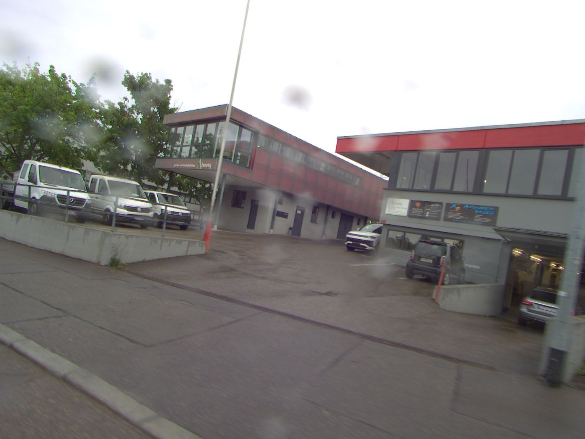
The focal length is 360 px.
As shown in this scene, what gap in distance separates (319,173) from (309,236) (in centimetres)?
465

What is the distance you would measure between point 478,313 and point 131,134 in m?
28.4

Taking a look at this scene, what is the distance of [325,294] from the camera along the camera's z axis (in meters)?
8.24

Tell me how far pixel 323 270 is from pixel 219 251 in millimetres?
3566

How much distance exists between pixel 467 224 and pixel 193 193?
82.9 ft

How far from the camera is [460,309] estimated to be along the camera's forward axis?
37.0 feet

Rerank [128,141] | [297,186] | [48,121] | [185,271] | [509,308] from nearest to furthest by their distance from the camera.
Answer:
[185,271] < [509,308] < [48,121] < [297,186] < [128,141]

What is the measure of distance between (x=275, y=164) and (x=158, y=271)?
16.2 m

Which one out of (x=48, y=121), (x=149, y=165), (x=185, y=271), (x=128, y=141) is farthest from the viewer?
(x=149, y=165)

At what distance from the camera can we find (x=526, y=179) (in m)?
18.7

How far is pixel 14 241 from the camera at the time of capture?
10.1 meters

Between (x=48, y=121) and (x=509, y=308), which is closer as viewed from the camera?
(x=509, y=308)

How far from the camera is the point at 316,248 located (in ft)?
64.5

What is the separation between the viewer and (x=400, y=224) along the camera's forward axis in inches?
707

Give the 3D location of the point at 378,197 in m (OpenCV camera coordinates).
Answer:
(7.88, -1.90, 33.21)

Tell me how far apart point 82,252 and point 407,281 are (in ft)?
34.0

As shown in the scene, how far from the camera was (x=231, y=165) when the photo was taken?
21.2 m

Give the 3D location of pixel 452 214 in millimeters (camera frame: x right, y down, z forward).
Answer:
(7162, -183, 16206)

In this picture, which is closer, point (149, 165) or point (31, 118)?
point (31, 118)

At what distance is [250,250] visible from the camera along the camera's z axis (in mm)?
14516

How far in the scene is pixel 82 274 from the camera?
7.17m

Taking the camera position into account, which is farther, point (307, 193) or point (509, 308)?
point (307, 193)

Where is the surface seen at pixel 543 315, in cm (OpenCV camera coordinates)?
(849, 312, 1216)
